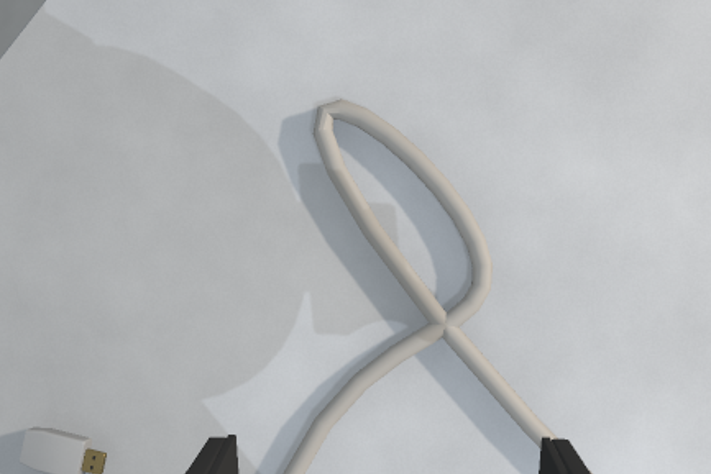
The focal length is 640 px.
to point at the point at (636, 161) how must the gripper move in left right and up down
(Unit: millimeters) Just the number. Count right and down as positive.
[84, -63]
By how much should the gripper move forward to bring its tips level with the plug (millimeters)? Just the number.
63
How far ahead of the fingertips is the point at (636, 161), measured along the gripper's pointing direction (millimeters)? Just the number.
90
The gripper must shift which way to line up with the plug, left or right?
left
